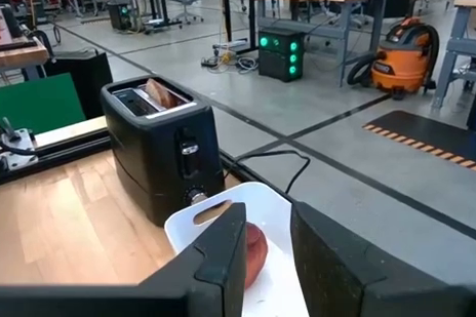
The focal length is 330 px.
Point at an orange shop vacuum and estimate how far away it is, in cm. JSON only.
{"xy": [395, 70], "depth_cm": 290.9}
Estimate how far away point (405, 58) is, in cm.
282.7
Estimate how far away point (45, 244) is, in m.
0.471
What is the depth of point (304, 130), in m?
2.554
